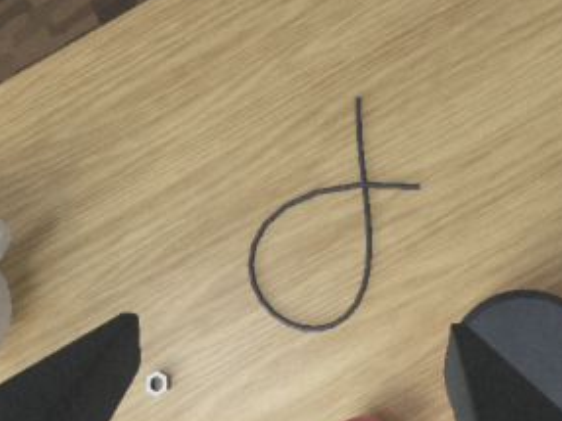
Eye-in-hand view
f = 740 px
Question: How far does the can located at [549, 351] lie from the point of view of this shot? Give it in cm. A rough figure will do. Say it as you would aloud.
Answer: Thirty-two centimetres

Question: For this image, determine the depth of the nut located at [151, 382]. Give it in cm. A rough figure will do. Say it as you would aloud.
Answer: Forty-seven centimetres

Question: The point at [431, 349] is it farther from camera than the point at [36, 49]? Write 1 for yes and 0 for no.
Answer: 0

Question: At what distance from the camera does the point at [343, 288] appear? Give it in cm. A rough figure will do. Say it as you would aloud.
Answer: Forty-five centimetres

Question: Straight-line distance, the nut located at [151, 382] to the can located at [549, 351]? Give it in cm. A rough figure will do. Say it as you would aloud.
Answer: Twenty-five centimetres

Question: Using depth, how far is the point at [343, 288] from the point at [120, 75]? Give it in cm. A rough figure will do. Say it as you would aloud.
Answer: Twenty-one centimetres

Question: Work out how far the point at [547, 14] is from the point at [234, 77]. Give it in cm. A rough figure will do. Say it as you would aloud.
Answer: Twenty-one centimetres

